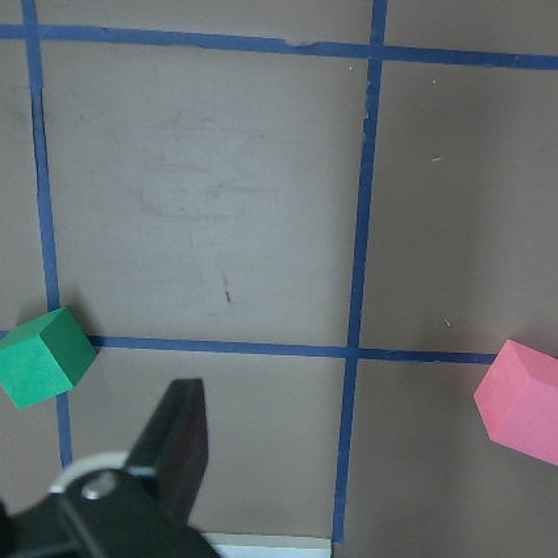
Input: How far left or right should I steer the arm to line up with the pink cube near (528,400)? Roughly is fine. Write numbers in words.
Output: Right by one hundred seventeen millimetres
Input: If the hand keeps moving straight where it points, how far until the fingertips are level with the green cube near (41,355)? Roughly is fine. Write numbers in words.
Output: Two hundred sixty-eight millimetres
Input: What's the forward offset of the pink cube near (528,400) from the fingertips along the tool axis? Roughly is fine. Write numbers in words.
Output: Two hundred seventy-three millimetres
Input: Homework: in the wrist camera image, how far above or below the gripper axis is the pink cube near (528,400)? Roughly is fine. Write numbers in words.
Output: Down by one hundred thirty-eight millimetres
Input: Could you work out how far sideways the hand must move to line up with the green cube near (41,355)? Roughly is fine. Write numbers in words.
Output: Left by two hundred thirty-nine millimetres
